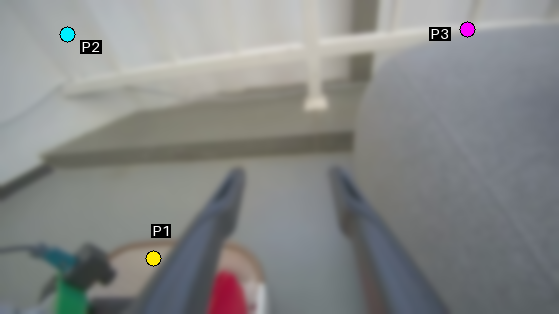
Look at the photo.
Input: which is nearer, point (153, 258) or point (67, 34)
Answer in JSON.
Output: {"answer": "point (153, 258)"}
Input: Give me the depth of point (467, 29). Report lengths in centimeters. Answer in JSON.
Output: {"answer_cm": 47.0}
